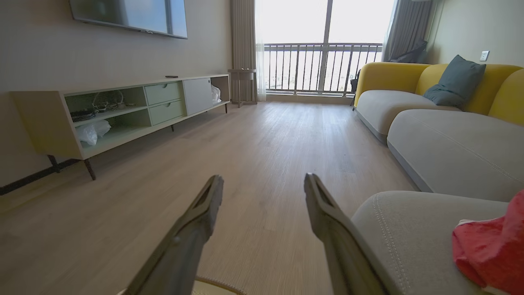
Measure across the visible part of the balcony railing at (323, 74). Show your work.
True size: about 77.0 cm
Edge pixels: (323, 43), (323, 93)
Apparent size = 93 - 43 = 50 px
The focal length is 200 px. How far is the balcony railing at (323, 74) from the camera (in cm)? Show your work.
Depth = focal length * true size / apparent size = 200 * 77.0 / 50 = 308.0 cm
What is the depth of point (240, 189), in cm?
106.1
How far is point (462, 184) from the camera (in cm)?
69.2
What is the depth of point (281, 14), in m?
3.109
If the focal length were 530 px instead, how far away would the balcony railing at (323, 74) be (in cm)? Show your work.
Depth = focal length * true size / apparent size = 530 * 77.0 / 50 = 816.2 cm
